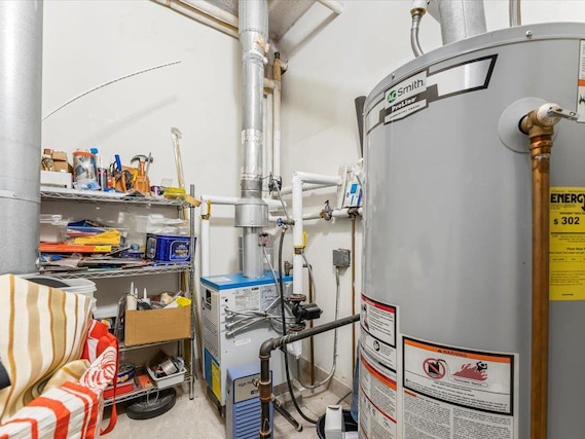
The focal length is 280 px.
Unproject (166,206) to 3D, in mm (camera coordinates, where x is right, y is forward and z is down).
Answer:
(-930, 2083, -99)

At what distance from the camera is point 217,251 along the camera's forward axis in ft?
7.61

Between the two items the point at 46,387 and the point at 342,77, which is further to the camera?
the point at 342,77

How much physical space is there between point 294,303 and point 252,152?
99 cm

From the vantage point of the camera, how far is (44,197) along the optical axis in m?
1.64

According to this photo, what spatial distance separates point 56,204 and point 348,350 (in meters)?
2.03

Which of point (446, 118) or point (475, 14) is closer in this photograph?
point (446, 118)

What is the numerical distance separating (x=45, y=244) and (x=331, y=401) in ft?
6.11

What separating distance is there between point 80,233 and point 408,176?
1741mm

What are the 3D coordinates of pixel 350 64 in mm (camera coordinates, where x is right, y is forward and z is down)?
(392, 1877, -1050)

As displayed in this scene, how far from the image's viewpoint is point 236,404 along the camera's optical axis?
1.37 m

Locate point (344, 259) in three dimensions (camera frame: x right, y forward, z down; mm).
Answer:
(345, 1817, 262)

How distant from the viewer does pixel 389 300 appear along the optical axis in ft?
1.88

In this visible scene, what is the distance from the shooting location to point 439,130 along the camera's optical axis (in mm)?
500

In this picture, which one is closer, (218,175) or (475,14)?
(475,14)

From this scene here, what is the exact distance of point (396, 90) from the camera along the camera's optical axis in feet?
1.87

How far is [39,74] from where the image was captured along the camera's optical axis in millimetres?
854

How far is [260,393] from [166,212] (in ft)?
4.62

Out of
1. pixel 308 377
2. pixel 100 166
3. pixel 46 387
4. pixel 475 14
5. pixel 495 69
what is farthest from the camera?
pixel 308 377

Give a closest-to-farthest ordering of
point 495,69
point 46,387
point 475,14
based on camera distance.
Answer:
1. point 495,69
2. point 46,387
3. point 475,14

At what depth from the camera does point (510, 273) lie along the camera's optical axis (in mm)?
447

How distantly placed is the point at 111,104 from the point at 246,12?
3.58 ft

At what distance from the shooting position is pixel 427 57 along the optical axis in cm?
52
